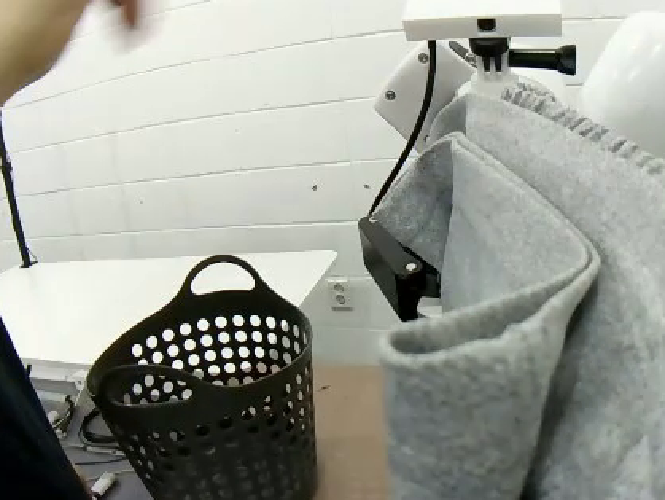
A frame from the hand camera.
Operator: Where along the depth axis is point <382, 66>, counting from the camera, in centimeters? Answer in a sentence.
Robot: In camera coordinates, point <382, 66> has a depth of 177 centimeters.
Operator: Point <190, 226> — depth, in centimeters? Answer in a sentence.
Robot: From the lens, point <190, 226> is about 210 centimeters away.
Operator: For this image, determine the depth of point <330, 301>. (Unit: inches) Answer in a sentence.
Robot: The estimated depth of point <330, 301> from the camera is 81 inches.
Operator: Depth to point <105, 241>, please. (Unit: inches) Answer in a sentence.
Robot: Looking through the camera, point <105, 241> is about 88 inches away.
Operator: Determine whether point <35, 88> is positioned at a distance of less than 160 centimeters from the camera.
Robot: No
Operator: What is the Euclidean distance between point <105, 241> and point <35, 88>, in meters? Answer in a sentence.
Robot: In the real scene, point <105, 241> and point <35, 88> are separated by 0.72 meters, point to point.
